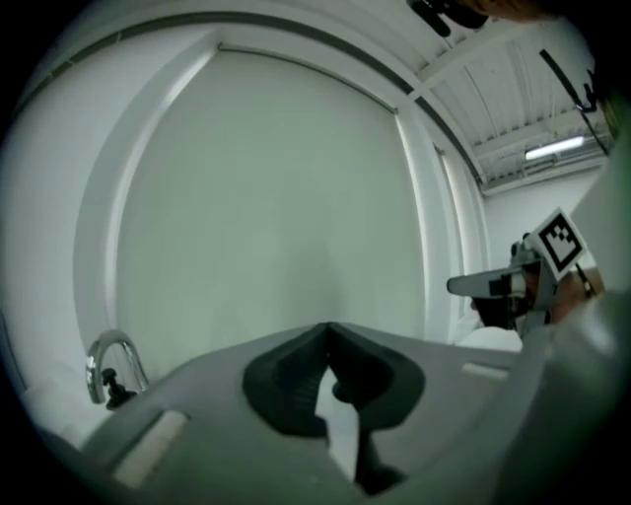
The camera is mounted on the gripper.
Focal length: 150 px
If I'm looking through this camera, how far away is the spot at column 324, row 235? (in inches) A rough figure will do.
24
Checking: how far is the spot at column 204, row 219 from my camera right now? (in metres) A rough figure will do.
0.41
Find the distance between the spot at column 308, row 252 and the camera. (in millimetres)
560
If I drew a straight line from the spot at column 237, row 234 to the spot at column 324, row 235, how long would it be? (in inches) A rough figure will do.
13
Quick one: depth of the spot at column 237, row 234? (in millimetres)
456
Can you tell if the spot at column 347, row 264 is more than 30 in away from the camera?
No.
